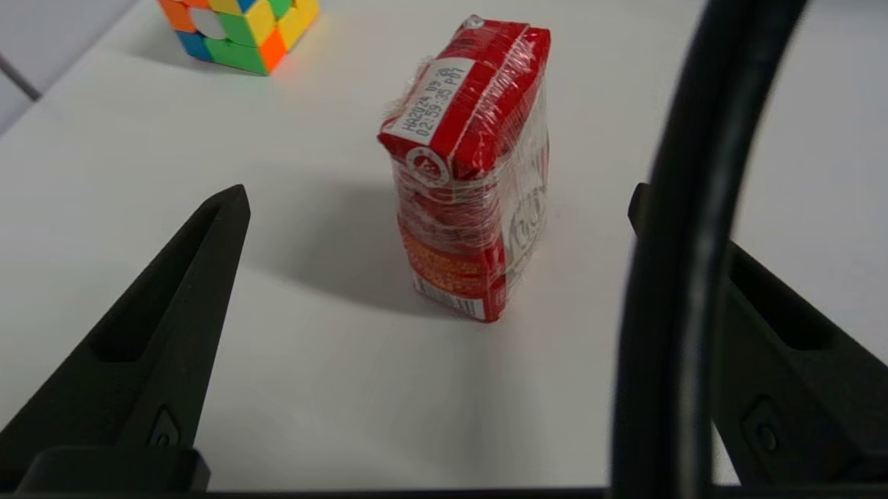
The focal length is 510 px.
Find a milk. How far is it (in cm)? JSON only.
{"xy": [474, 173], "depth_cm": 11.5}
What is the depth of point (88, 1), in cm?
30.2
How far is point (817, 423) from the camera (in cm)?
6.7
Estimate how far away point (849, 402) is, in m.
0.066
